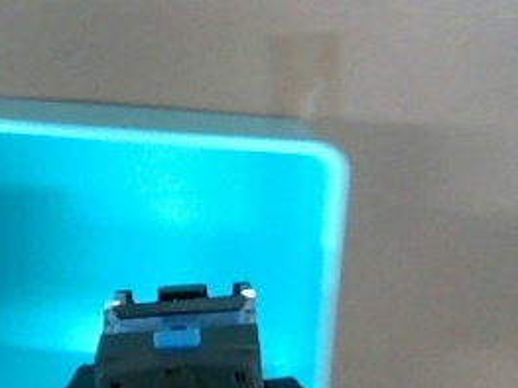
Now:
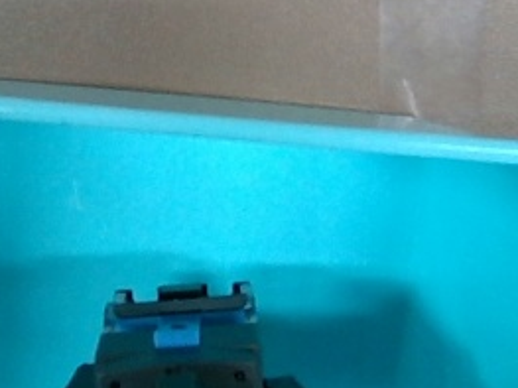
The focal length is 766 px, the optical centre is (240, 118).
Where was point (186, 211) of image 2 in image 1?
[139, 186]
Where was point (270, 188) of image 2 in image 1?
[195, 169]
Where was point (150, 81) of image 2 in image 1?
[112, 98]
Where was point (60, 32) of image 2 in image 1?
[50, 66]
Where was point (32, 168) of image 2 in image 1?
[34, 158]
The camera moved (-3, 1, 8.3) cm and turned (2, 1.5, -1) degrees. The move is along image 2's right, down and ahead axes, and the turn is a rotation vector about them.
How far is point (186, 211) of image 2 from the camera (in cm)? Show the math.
Match in image 1: (139, 186)
Lens distortion: small
With the camera's turn undone = (139, 186) rotated by (-2, -1.5, 1) degrees = (117, 211)
Shift in x = 117 - 186 = -69 px
Pixels from centre = 117 - 240 = -123 px
Depth = (focal length * move right - pixels from centre * move ahead) / shift = (766 * (-3) - (-123) * 8.3) / (-69) = (-2298 - (-1020.9)) / (-69) = -1277.1 / (-69) = 18.5 cm
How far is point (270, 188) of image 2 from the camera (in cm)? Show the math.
Match in image 1: (195, 169)
Lens distortion: small
With the camera's turn undone = (195, 169) rotated by (-2, -1.5, 1) degrees = (174, 195)
Shift in x = 174 - 270 = -96 px
Pixels from centre = 174 - 240 = -66 px
Depth = (focal length * move right - pixels from centre * move ahead) / shift = (766 * (-3) - (-66) * 8.3) / (-96) = (-2298 - (-547.8)) / (-96) = -1750.2 / (-96) = 18.2 cm
